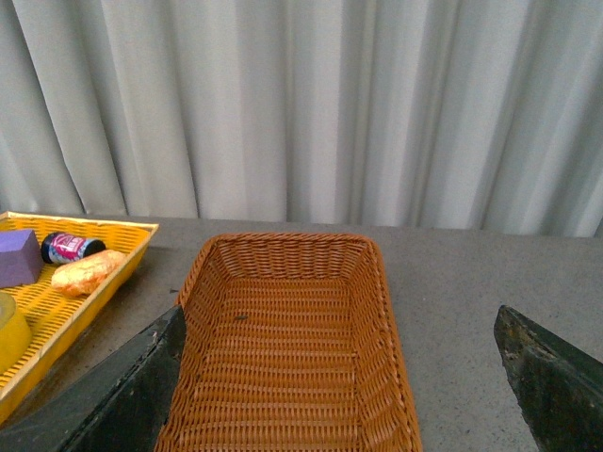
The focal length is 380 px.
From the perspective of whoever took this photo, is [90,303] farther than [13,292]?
No

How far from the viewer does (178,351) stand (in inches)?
3.69

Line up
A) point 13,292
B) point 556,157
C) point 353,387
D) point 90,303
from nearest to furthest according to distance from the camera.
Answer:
point 353,387 < point 90,303 < point 13,292 < point 556,157

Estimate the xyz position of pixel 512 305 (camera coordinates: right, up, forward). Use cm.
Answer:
(29.2, -10.4, 51.7)

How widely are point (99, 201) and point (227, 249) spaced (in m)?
0.360

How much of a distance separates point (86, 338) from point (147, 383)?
463 mm

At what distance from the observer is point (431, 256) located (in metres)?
0.627

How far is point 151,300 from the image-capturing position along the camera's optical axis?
20.72 inches

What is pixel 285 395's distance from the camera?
0.379m

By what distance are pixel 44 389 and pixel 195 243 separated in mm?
315

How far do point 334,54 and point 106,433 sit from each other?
595 mm

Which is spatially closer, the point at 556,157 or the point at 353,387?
the point at 353,387

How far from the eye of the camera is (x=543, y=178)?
2.097 ft

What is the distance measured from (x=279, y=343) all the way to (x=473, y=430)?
217 millimetres

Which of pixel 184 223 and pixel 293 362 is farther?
pixel 184 223

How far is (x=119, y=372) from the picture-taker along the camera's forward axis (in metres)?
0.075

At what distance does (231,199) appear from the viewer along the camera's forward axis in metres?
0.720

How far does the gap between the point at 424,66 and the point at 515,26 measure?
5.16 inches

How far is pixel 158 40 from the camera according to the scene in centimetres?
57.0

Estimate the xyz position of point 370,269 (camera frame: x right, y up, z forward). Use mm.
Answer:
(89, -51, 486)

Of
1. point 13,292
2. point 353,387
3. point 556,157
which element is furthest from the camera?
point 556,157

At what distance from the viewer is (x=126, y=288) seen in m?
0.553

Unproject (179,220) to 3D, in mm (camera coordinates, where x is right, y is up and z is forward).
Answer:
(-240, 19, 735)
